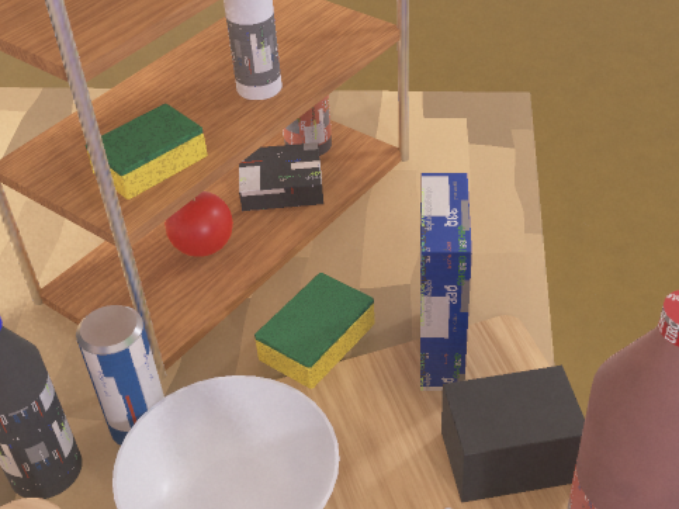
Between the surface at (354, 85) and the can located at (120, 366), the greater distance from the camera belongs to the surface at (354, 85).
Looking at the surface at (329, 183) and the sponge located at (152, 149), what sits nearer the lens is the sponge located at (152, 149).
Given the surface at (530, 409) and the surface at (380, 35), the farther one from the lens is the surface at (380, 35).
